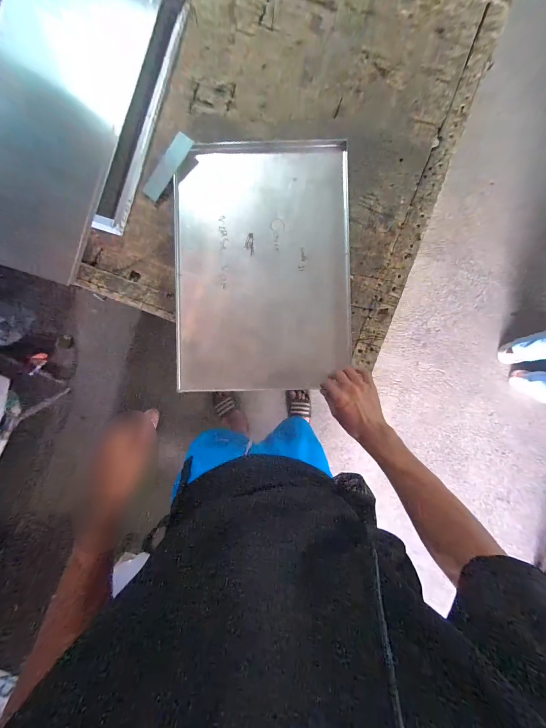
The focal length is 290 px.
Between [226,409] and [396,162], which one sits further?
[226,409]

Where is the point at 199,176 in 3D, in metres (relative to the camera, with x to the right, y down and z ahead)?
(-0.154, -0.393, 0.597)

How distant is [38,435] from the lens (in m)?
1.24

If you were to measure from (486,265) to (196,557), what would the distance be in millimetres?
1668

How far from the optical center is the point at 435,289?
4.441ft

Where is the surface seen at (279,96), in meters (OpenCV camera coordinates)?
(0.014, -0.555, 0.591)

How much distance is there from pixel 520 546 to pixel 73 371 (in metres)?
2.32

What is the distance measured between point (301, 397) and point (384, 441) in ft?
2.93

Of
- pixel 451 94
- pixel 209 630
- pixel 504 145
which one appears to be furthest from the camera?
pixel 504 145

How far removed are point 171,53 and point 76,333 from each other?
119.3 cm

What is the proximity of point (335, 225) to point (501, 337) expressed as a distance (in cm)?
125.1

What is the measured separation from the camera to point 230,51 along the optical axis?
1.926 feet

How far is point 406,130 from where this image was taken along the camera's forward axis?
583 millimetres

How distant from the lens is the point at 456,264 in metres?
1.32

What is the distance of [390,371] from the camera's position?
4.542ft

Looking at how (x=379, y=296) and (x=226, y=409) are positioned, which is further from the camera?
(x=226, y=409)

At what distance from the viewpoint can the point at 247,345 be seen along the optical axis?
0.59 meters

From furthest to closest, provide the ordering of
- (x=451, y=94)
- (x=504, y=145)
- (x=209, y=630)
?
(x=504, y=145) > (x=451, y=94) > (x=209, y=630)

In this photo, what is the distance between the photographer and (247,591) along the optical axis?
41.7 centimetres

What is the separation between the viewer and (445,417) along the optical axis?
1362mm

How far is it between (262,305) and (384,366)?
993 mm

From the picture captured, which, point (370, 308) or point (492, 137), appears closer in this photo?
point (370, 308)

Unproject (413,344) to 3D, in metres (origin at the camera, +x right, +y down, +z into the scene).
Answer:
(0.671, -0.092, 1.363)
